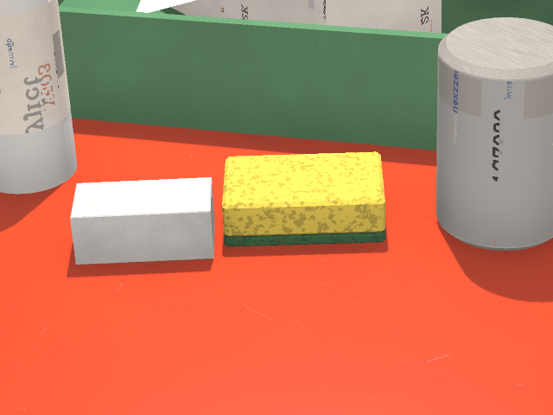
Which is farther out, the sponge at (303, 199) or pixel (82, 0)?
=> pixel (82, 0)
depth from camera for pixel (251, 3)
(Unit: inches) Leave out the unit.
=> 43
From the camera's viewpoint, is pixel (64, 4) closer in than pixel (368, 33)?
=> no
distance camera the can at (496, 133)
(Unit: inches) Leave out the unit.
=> 33
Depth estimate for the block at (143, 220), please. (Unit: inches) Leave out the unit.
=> 34
